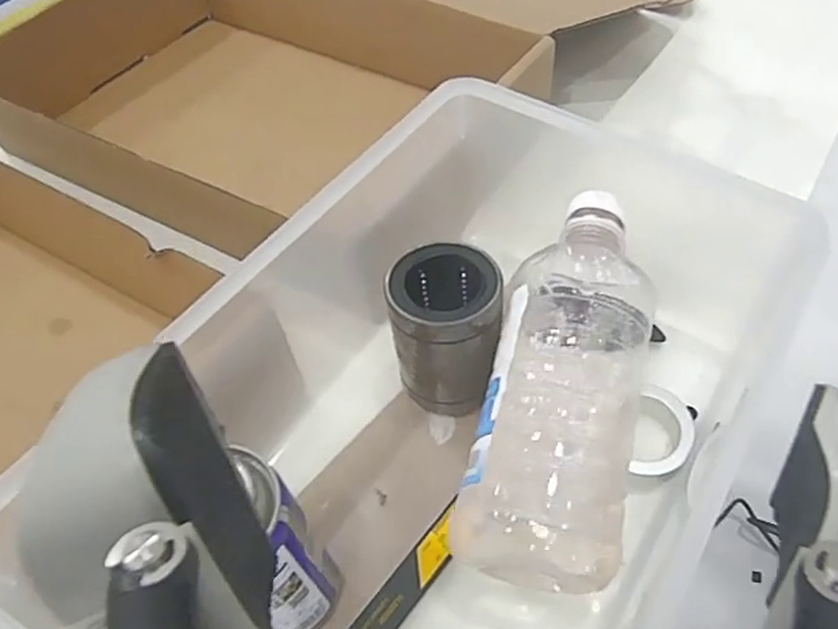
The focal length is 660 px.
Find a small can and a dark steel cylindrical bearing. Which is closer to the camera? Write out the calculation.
Small can: at (304, 590), depth ≈ 24.9 cm
Dark steel cylindrical bearing: at (443, 293), depth ≈ 30.3 cm
Compare the depths: 24.9 < 30.3
Closer to the camera: small can
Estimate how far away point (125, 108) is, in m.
0.469
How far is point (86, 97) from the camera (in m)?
0.476
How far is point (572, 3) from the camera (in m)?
0.512
